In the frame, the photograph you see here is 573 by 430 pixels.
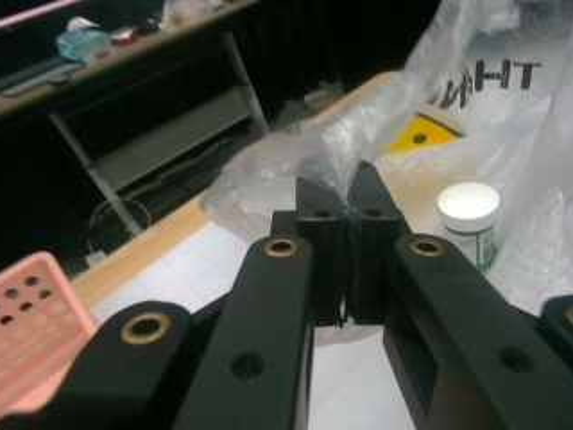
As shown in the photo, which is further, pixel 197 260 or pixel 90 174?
pixel 90 174

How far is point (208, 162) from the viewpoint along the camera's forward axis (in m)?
2.132

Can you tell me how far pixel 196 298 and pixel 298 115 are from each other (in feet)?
6.473

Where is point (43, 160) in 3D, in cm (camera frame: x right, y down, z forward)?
(-87.4, -19.7, 145.8)

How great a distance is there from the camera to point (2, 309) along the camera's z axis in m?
0.306

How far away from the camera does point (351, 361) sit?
251 millimetres

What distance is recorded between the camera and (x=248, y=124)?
2.028 m

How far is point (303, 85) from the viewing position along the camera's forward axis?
2.273 meters

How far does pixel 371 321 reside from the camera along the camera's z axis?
0.092 metres

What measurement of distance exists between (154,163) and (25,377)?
4.836 feet

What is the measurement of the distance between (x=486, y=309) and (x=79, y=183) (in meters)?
1.699

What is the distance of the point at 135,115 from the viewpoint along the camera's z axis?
159.6cm

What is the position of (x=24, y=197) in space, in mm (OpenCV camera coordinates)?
(-985, -64, 1525)

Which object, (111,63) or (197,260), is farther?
(111,63)

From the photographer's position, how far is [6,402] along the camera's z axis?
1.023ft

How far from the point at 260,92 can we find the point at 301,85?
11.17 inches

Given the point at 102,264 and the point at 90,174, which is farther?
the point at 90,174
